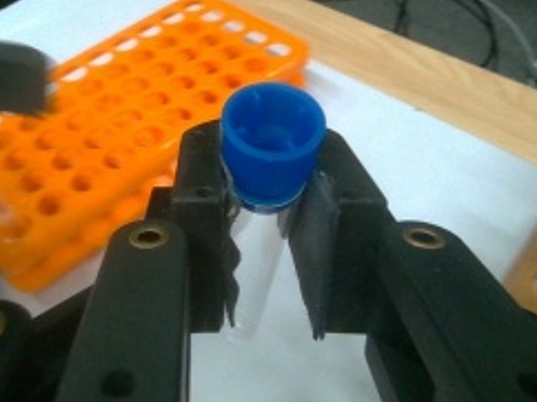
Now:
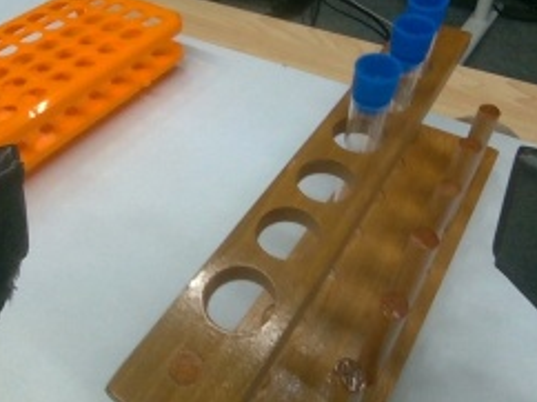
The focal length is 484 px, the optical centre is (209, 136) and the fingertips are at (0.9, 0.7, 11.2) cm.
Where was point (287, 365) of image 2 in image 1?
out of view
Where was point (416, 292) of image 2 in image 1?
out of view
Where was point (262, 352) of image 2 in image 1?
out of view
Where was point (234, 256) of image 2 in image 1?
out of view
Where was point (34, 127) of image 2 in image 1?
[154, 176]
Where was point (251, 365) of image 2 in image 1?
out of view
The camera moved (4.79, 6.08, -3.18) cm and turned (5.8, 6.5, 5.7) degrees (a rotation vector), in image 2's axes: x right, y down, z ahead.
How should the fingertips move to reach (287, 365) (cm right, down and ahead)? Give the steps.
Match in image 1: out of view, so can't triangulate
Depth by eye ~ 20.4 cm
Right of the camera = (x - centre x) * depth / focal length = (287 - 209) * 20.4 / 484 = 3.3 cm
Down from the camera = (y - centre y) * depth / focal length = (365 - 136) * 20.4 / 484 = 9.7 cm
Offset = (right, down, depth) - fingertips = (3.3, 9.7, 20.4) - (0.9, 0.7, 11.2) = (2.4, 9.0, 9.2) cm
Between the fingers? no
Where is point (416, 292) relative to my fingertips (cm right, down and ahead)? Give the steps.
Match in image 1: out of view, so can't triangulate
Depth by eye ~ 19.2 cm
Right of the camera = (x - centre x) * depth / focal length = (416 - 209) * 19.2 / 484 = 8.2 cm
Down from the camera = (y - centre y) * depth / focal length = (292 - 136) * 19.2 / 484 = 6.2 cm
Offset = (right, down, depth) - fingertips = (8.2, 6.2, 19.2) - (0.9, 0.7, 11.2) = (7.3, 5.5, 8.0) cm
Between the fingers? no
